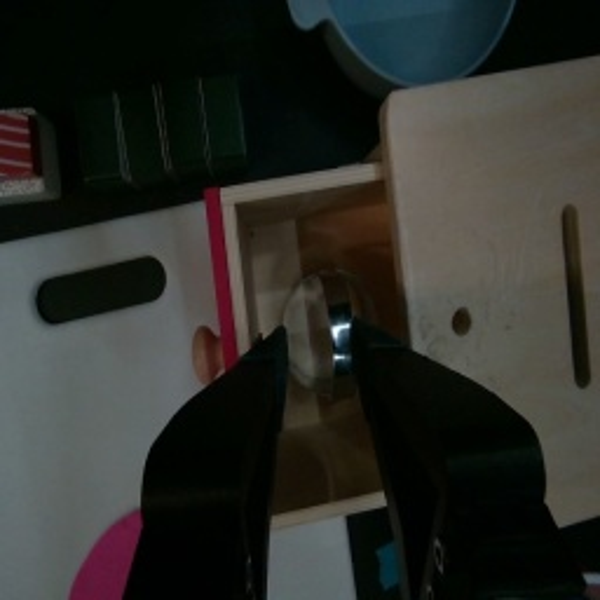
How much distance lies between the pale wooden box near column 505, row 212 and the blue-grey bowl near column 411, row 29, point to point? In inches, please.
Approximately 6 in.
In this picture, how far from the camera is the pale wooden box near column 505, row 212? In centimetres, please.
Approximately 15 cm.
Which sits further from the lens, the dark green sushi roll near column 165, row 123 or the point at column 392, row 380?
The dark green sushi roll near column 165, row 123.
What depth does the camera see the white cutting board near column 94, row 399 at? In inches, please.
Approximately 9 in.
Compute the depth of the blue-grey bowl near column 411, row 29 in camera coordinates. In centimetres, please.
Approximately 26 cm.
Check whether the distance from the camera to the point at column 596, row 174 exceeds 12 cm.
Yep.
